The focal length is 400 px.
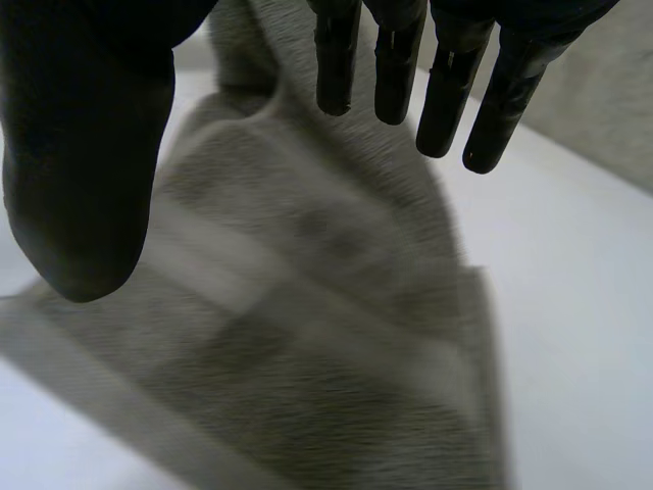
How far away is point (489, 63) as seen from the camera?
26.58 inches

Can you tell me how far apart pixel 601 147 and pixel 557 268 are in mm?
306

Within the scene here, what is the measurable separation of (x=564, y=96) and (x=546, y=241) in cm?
30.6

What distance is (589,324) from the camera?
0.38m

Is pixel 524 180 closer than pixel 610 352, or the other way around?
pixel 610 352

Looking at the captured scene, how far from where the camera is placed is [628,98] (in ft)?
1.86

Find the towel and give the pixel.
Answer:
[338,328]

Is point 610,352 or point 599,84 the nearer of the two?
point 610,352

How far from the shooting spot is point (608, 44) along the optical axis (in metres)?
0.56

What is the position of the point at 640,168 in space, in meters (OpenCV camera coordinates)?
(0.463, -0.106, 0.581)

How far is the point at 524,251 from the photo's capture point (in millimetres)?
431

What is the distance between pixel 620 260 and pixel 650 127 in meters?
0.24

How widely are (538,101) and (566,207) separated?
0.767 feet

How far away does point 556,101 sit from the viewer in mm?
627

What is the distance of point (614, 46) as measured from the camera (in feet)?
1.84

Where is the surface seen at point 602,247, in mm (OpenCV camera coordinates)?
(325, 7, 463)

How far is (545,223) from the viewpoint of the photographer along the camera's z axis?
0.47 m
